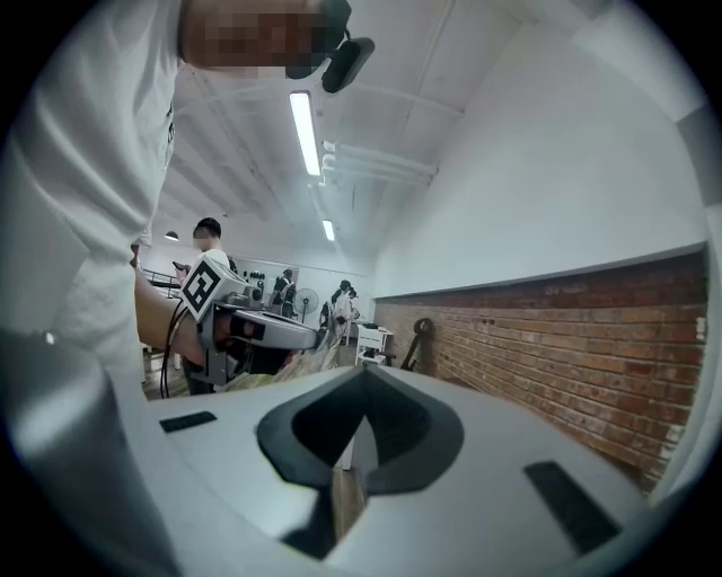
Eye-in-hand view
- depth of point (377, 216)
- 3.46 meters
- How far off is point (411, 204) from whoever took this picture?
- 2.49 meters
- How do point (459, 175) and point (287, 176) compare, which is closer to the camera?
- point (459, 175)
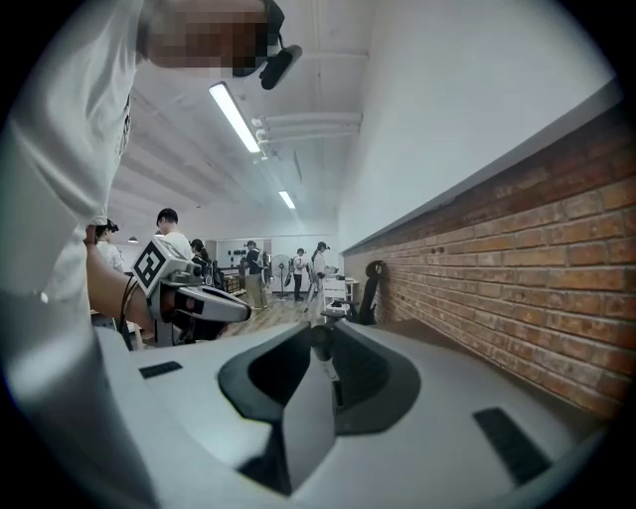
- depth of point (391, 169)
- 0.92 meters
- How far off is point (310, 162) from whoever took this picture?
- 2.70 meters
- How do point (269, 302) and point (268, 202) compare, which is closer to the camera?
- point (269, 302)
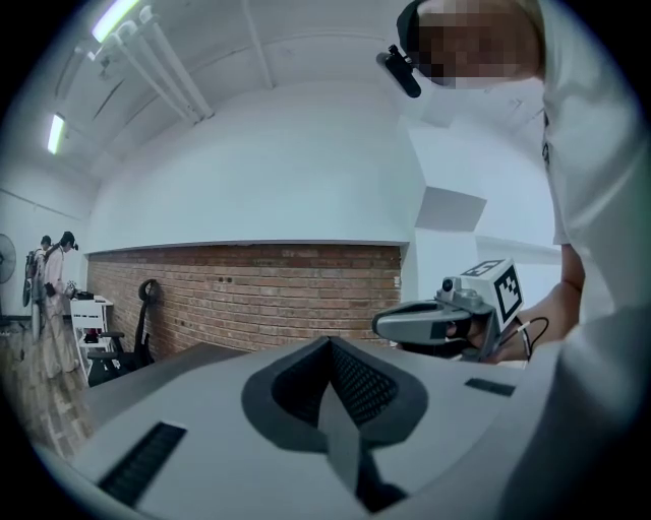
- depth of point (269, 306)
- 0.86 meters
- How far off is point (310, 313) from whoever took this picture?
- 0.85 meters
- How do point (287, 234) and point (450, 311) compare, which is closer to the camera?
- point (450, 311)
